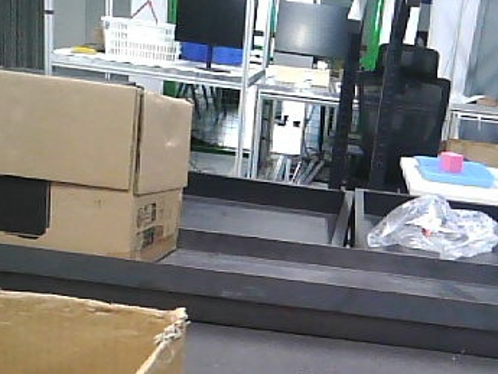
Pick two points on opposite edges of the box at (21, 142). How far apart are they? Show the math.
Real size ≈ 21.8 cm
Endpoints: (10, 242), (30, 75)
Apparent size = √((30 − 10)² + (242 − 75)²) = 168 px
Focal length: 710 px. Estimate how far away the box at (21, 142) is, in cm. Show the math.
Depth = focal length × real size / apparent size = 710 × 21.8 / 168 = 92.1 cm
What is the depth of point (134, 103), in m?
0.89
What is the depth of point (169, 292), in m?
0.91
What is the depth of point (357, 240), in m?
1.53
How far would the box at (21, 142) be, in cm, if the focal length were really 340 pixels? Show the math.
Depth = focal length × real size / apparent size = 340 × 21.8 / 168 = 44.1 cm
